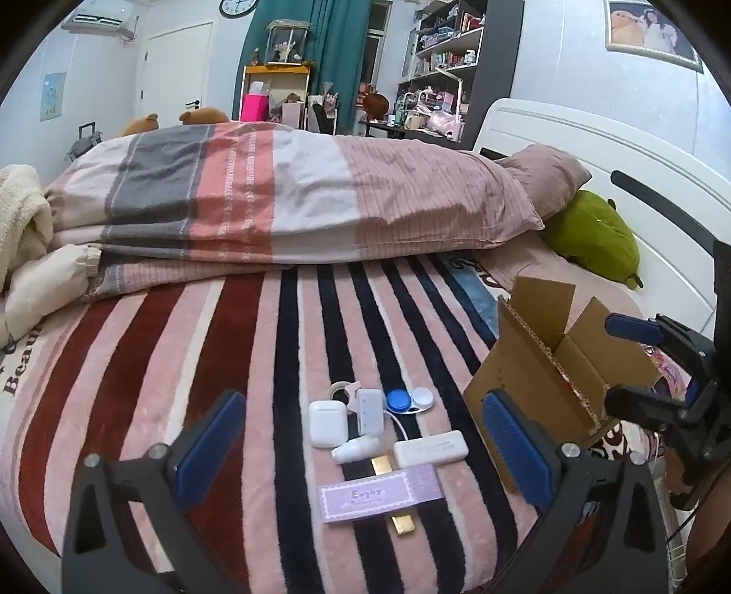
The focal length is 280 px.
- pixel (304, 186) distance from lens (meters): 0.49
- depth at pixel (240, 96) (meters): 1.86
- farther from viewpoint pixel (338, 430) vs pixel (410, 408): pixel (410, 408)
